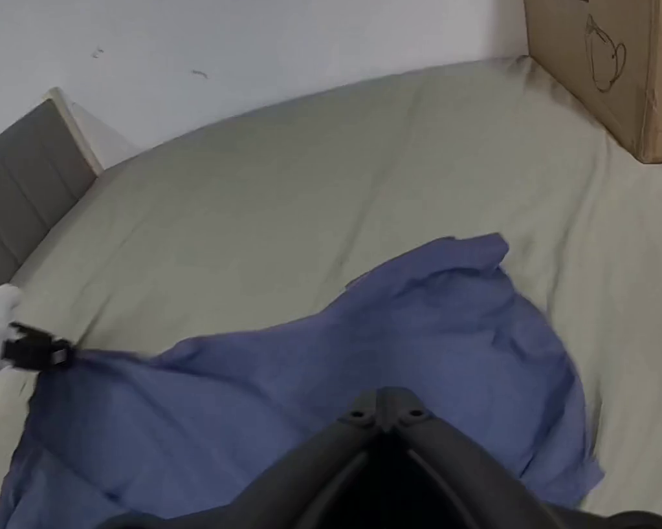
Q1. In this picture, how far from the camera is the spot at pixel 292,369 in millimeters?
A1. 317 mm

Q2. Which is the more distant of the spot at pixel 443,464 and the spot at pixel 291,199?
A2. the spot at pixel 291,199

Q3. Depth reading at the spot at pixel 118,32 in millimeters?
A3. 874 mm

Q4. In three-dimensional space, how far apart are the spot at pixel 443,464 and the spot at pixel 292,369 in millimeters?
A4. 259 mm

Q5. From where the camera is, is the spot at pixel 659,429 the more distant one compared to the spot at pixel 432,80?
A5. nope

